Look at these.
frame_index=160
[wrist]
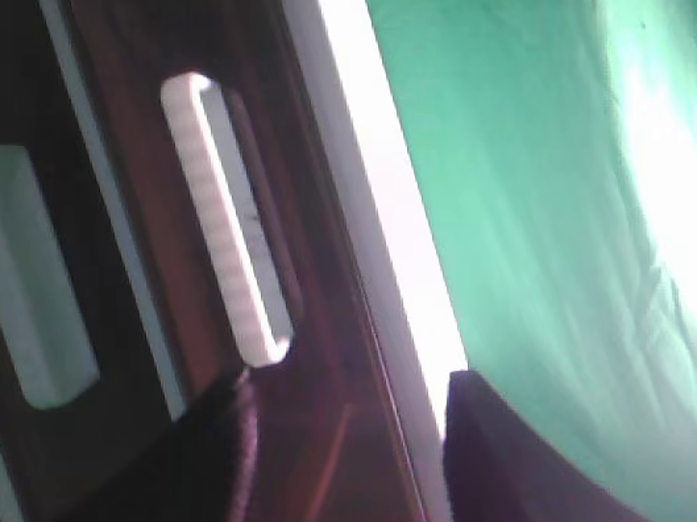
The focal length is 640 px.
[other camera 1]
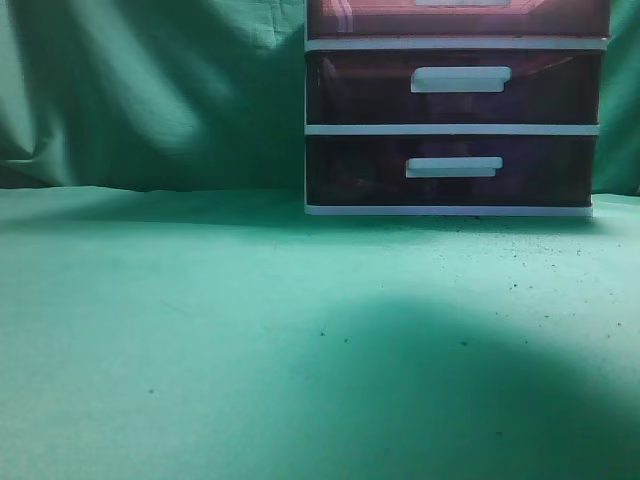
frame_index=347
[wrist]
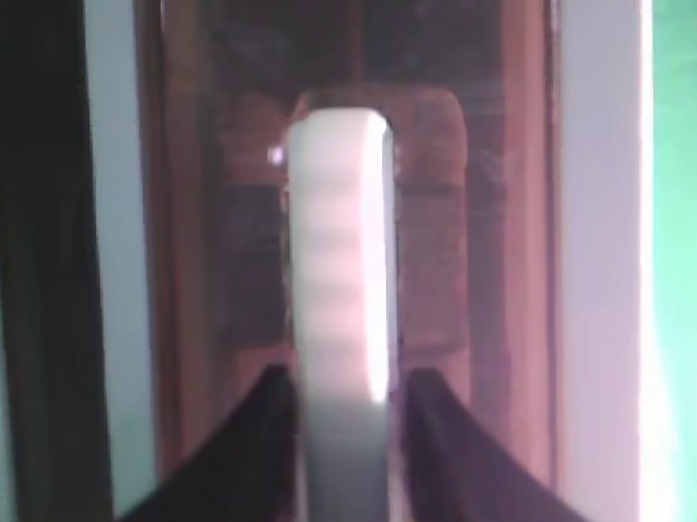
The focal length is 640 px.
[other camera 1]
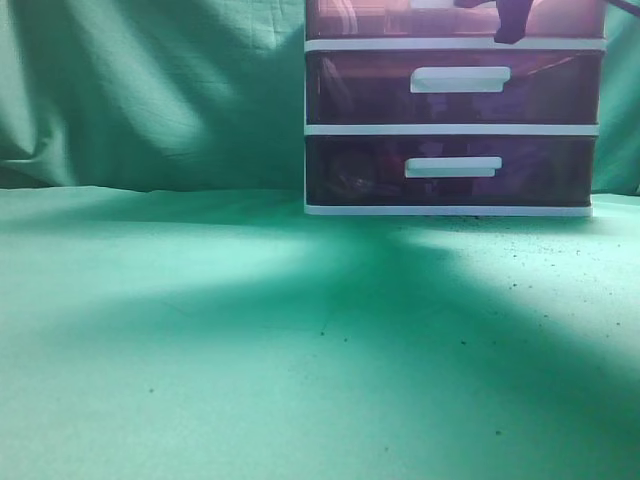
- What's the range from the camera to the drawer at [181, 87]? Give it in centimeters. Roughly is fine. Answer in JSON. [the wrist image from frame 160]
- {"value_cm": 22}
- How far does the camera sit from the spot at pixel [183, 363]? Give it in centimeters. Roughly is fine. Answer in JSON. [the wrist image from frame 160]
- {"value_cm": 27}
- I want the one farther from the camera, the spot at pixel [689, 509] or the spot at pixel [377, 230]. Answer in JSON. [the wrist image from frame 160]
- {"value": "spot at pixel [689, 509]"}
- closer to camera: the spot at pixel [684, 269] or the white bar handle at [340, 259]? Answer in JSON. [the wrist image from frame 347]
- {"value": "white bar handle at [340, 259]"}
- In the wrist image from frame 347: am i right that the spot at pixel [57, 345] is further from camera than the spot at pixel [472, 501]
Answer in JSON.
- {"value": true}
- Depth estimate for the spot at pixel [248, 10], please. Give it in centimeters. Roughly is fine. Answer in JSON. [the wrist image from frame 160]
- {"value_cm": 24}
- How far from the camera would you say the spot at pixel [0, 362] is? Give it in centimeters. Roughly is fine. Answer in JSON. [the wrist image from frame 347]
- {"value_cm": 15}
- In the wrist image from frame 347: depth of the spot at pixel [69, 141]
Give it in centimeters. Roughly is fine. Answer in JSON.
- {"value_cm": 15}
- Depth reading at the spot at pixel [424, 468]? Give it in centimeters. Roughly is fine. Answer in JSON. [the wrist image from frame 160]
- {"value_cm": 26}
